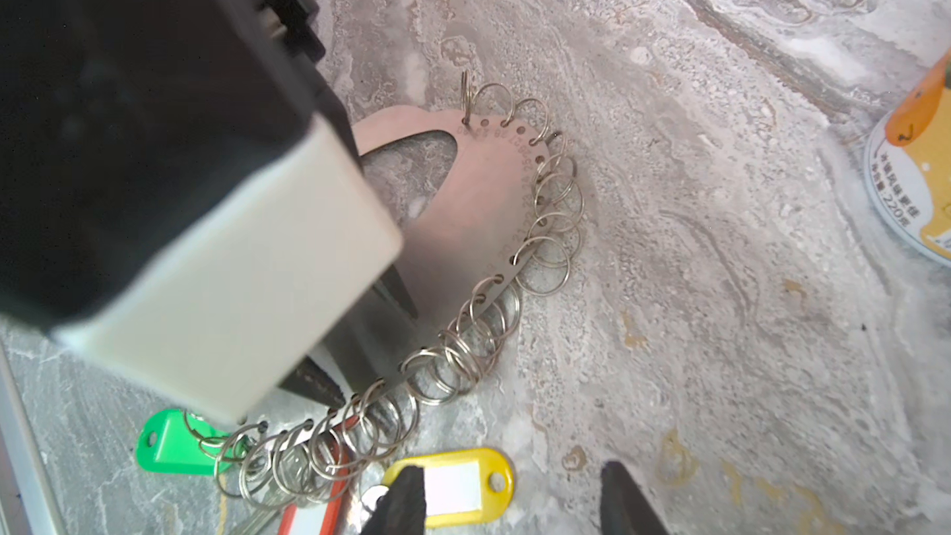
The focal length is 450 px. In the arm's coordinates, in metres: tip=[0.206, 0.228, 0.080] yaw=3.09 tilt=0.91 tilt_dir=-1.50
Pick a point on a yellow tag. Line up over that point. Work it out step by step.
Yellow tag: at (467, 477)
Where the gripper would land: (532, 473)
Gap right in the image ≈ -0.023 m
Gap up in the image ≈ -0.001 m
Image right, in the arm's axes = (cos(yaw), sin(yaw)) = (cos(3.09), sin(3.09)) = (-0.999, 0.052)
Image up, in the arm's axes = (-sin(yaw), cos(yaw)) = (-0.052, -0.999)
Move = gap right × image right + gap up × image up = -0.023 × (-0.999, 0.052) + (-0.001) × (-0.052, -0.999) = (0.023, 0.000) m
Target = tip + move = (0.206, 0.228) + (0.023, 0.000) = (0.229, 0.228) m
Distance to move = √(0.023² + 0.000²) = 0.023 m
Lined up already (within 0.02 m)? 0.023 ≥ 0.02, so no
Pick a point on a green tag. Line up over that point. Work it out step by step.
Green tag: at (168, 449)
Where the gripper would land: (532, 473)
Gap right in the image ≈ -0.141 m
Gap up in the image ≈ 0.008 m
Image right, in the arm's axes = (cos(yaw), sin(yaw)) = (cos(3.09), sin(3.09)) = (-0.999, 0.052)
Image up, in the arm's axes = (-sin(yaw), cos(yaw)) = (-0.052, -0.999)
Move = gap right × image right + gap up × image up = -0.141 × (-0.999, 0.052) + 0.008 × (-0.052, -0.999) = (0.140, -0.015) m
Target = tip + move = (0.206, 0.228) + (0.140, -0.015) = (0.346, 0.213) m
Distance to move = √(0.140² + (-0.015)²) = 0.141 m
Lined up already (within 0.02 m)? 0.141 ≥ 0.02, so no
